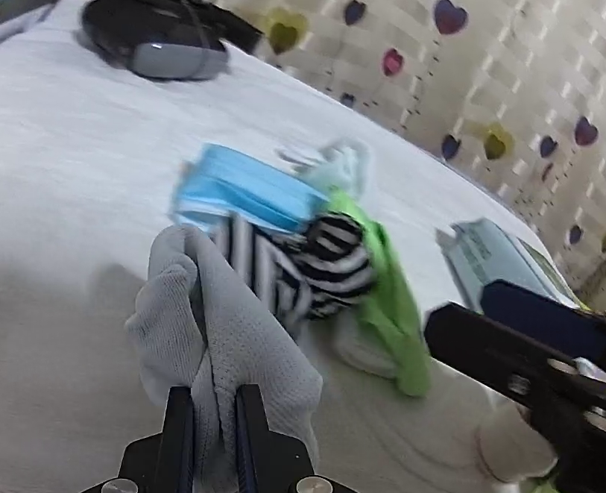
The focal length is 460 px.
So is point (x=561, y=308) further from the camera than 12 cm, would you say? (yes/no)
yes
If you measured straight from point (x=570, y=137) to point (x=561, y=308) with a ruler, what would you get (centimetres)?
roughly 90.2 cm
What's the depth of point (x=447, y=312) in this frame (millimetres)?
roughly 140 mm
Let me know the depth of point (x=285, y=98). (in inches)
roughly 19.6 in
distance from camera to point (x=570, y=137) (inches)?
roughly 34.5 in
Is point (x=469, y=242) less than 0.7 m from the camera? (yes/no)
yes
